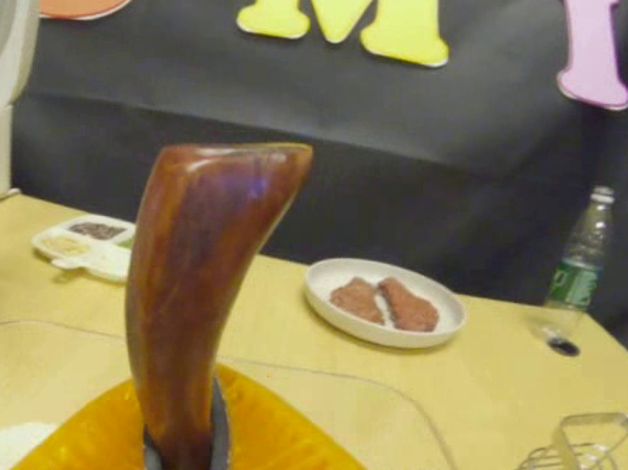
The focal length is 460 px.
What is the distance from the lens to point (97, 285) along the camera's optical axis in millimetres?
433

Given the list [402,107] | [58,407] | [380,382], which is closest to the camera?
[58,407]

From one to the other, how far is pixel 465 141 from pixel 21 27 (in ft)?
2.196

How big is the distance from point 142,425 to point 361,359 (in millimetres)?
351

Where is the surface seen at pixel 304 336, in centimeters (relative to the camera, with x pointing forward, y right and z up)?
(45.2, -0.6, -11.6)

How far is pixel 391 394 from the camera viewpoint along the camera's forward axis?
1.244 ft

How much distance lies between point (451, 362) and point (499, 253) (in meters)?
0.386

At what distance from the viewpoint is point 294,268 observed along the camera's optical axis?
0.636 m

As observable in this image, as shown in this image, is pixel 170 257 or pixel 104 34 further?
pixel 104 34

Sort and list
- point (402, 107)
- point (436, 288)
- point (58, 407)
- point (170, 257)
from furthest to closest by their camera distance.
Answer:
point (402, 107) > point (436, 288) > point (58, 407) > point (170, 257)

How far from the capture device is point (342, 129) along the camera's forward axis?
0.708 metres

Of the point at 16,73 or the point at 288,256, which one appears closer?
the point at 16,73

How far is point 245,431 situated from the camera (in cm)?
10.7

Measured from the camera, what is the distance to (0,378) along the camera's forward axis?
24.9cm

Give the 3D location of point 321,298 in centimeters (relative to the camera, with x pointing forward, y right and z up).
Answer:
(49.7, 1.0, -7.9)

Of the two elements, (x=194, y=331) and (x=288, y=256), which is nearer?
(x=194, y=331)

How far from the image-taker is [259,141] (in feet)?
2.295

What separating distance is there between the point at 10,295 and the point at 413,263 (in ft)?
2.022

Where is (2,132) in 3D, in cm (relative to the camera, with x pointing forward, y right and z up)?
(52.8, -45.0, 16.9)

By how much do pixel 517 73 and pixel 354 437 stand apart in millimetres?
702

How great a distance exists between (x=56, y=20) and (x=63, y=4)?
35mm

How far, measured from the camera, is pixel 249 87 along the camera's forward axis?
681 mm

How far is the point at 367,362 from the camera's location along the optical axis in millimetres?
428
